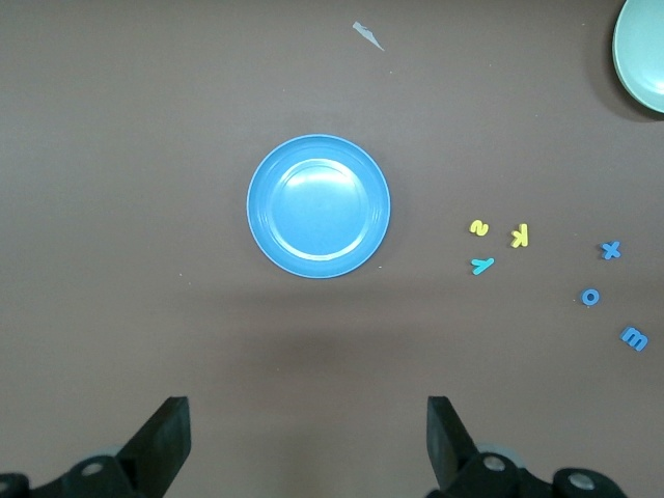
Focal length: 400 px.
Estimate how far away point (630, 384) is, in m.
0.613
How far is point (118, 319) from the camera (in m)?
0.597
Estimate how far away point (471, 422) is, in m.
0.620
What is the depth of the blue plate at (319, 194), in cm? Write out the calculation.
Physical span ≈ 19.5 cm
Opposite edges: (318, 135), (318, 277)
Span in the image = 277 - 135 = 142 px
Distance from the camera = focal length × physical span / span in the image = 400 × 19.5 / 142 = 54.9 cm
